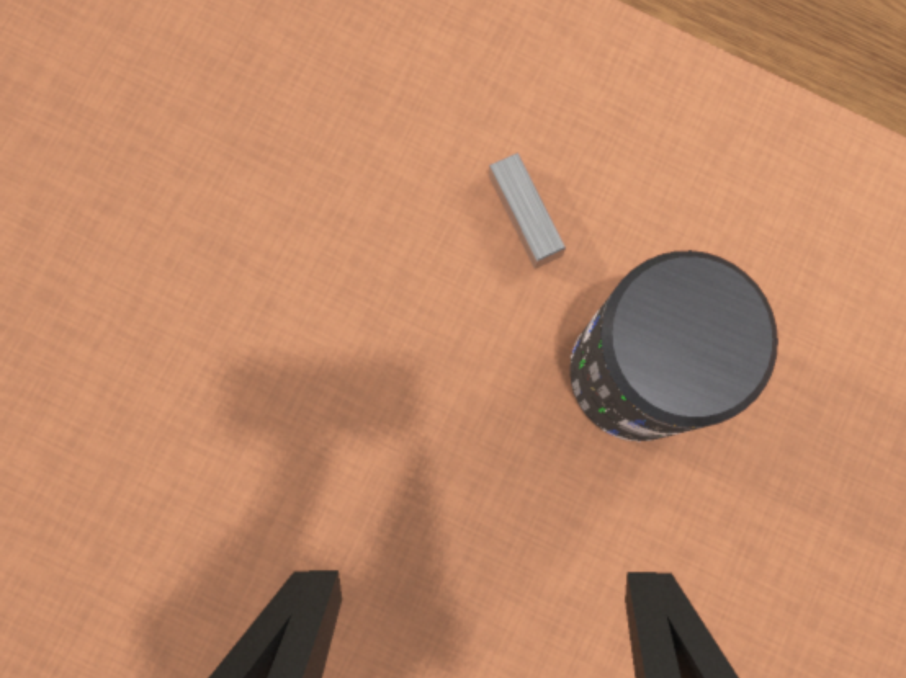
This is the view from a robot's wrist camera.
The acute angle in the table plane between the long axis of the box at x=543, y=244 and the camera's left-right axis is 65°.
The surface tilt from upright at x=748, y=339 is 90°.
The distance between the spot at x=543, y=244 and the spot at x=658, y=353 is 12.3 cm.
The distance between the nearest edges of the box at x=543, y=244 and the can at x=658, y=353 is 3.8 cm.
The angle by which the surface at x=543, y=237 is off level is 0°.
